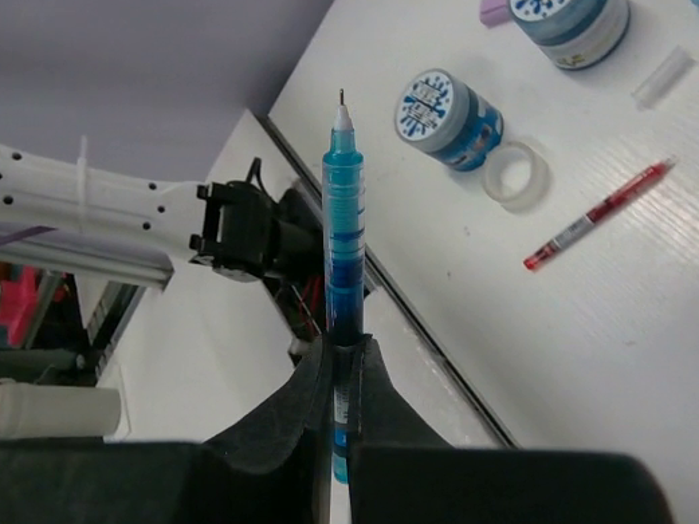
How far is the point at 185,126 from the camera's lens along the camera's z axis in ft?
2.46

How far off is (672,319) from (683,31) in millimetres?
200

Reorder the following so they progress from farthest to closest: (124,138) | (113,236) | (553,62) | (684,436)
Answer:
1. (124,138)
2. (113,236)
3. (553,62)
4. (684,436)

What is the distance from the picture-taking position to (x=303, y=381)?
0.350ft

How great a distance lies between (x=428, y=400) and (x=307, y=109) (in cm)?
40.7

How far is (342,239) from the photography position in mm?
120

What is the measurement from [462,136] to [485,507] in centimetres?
41.7

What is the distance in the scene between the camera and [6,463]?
3.4 centimetres

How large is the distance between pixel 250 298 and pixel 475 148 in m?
0.36

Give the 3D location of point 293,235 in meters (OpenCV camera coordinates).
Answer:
(-0.057, -0.027, 0.546)

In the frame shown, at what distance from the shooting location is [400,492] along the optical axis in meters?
0.03

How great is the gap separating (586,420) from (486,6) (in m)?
0.36

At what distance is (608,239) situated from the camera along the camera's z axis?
365mm

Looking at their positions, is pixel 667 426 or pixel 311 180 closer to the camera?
pixel 667 426

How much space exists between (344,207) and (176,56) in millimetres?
660

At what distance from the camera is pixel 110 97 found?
0.68m

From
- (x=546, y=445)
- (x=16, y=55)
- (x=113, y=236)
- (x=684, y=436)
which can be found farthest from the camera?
(x=16, y=55)

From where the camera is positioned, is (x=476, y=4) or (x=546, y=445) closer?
(x=546, y=445)

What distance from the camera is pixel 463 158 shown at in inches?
17.49

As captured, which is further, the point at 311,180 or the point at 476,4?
the point at 311,180

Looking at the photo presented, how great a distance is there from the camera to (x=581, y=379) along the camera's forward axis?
0.36 metres

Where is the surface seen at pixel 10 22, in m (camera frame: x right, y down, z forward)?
(-0.368, -0.260, 0.589)

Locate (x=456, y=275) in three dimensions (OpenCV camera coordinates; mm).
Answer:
(93, 12, 453)
